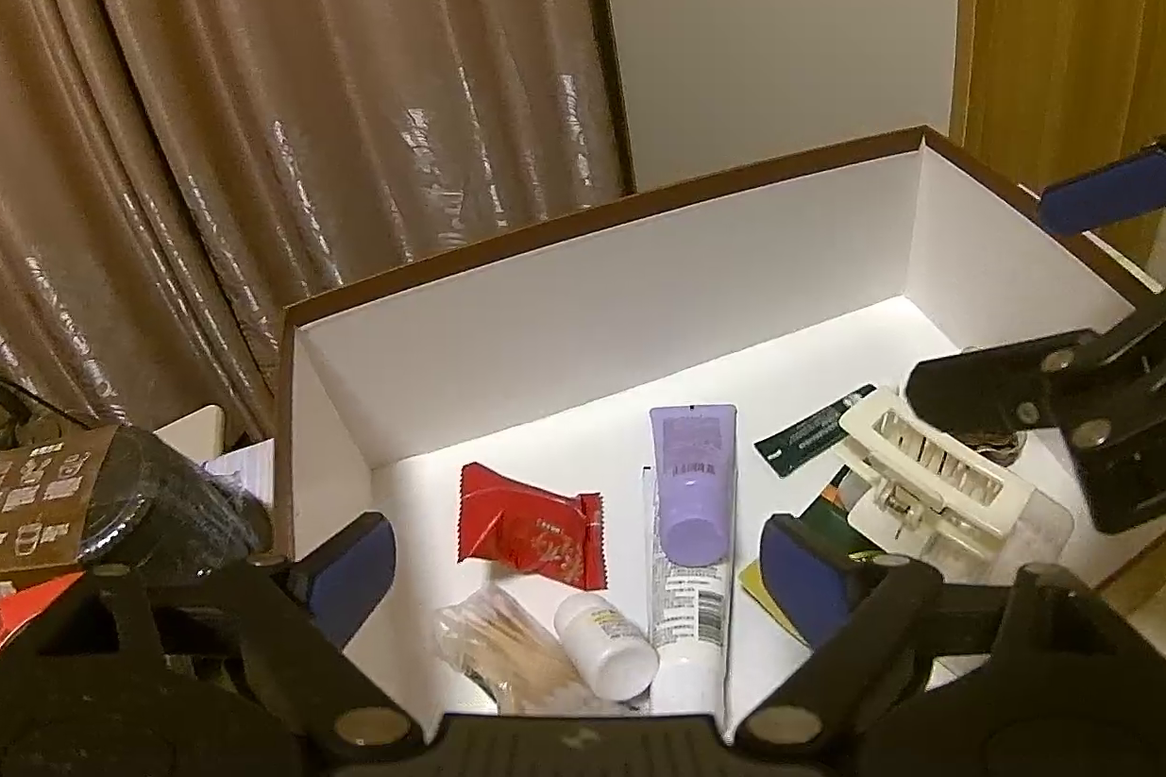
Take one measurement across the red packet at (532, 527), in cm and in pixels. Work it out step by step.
Physical size: about 6.8 cm
Edges: (458, 510), (602, 543)
Apparent size = sqrt((602 - 458)^2 + (543 - 510)^2) = 148 px
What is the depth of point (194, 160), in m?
1.04
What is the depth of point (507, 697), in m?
0.25
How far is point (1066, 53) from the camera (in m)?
0.48
